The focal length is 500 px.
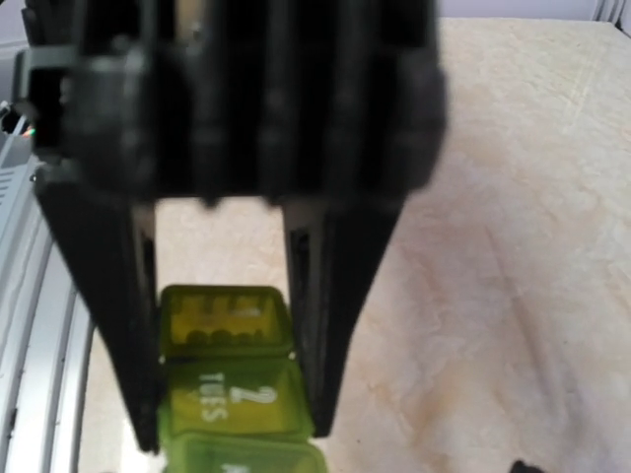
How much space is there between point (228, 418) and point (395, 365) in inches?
7.80

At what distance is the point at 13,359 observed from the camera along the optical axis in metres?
0.299

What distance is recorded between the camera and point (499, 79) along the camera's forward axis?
552mm

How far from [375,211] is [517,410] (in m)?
0.225

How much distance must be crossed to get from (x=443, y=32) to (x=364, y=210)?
61.2 cm

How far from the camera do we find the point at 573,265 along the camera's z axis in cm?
35.7

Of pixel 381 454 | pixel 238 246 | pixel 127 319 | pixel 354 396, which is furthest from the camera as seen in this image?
pixel 238 246

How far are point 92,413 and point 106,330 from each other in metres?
0.204

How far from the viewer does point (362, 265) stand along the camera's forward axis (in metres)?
0.120

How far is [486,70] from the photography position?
1.856 feet

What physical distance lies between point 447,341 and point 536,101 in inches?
13.39

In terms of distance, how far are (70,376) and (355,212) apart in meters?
0.258

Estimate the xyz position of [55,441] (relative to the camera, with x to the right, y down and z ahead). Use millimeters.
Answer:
(-149, 120, 263)

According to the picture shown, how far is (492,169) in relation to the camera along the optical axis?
1.426ft

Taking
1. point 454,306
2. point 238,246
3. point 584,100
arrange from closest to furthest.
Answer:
point 454,306 < point 238,246 < point 584,100

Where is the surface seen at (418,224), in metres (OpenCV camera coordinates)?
(0.084, -0.010, 0.388)

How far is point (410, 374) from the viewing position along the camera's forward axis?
0.980 feet

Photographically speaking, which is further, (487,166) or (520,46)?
(520,46)

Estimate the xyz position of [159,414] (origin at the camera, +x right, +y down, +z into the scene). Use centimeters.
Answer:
(-3.9, 4.5, 12.1)

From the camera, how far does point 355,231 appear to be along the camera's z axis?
0.385 ft

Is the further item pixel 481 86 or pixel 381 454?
pixel 481 86

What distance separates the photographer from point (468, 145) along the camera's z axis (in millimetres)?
460

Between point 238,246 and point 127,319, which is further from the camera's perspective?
point 238,246
